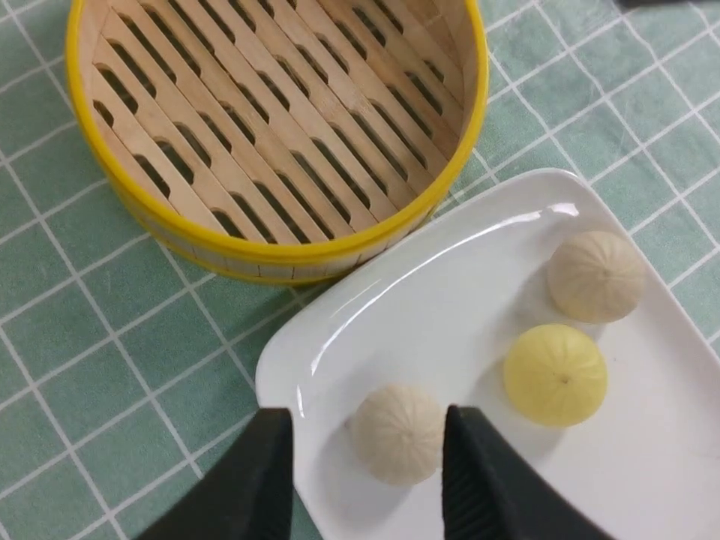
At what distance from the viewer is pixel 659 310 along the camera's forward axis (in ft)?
1.352

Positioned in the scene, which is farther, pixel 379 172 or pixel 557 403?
pixel 379 172

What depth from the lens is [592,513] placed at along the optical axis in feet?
1.256

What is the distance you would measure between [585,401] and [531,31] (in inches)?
9.66

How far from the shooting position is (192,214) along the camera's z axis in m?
0.371

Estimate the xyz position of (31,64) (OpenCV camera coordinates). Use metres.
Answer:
(-0.198, -0.124, 0.407)

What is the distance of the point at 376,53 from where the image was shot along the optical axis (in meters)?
0.408

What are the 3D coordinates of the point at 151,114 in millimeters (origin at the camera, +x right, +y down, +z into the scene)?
(-118, -88, 382)

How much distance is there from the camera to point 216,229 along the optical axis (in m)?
0.371

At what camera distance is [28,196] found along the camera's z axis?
0.390m

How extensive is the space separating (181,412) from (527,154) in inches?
10.33

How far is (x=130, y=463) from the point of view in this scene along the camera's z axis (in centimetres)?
36.4

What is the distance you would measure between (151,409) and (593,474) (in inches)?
9.90

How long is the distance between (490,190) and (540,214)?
0.037 metres

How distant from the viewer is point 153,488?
0.362m

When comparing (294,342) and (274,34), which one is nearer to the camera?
(294,342)

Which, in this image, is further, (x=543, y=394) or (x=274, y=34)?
(x=274, y=34)

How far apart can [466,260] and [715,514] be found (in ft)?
0.657

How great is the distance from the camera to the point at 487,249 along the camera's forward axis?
0.407 meters

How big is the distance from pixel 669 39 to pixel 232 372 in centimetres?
36.2

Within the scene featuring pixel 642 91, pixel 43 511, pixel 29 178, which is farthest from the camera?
pixel 642 91

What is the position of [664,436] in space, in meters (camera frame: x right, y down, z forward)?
(0.177, 0.097, 0.399)

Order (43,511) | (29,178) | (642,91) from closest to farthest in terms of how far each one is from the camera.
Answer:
(43,511) → (29,178) → (642,91)
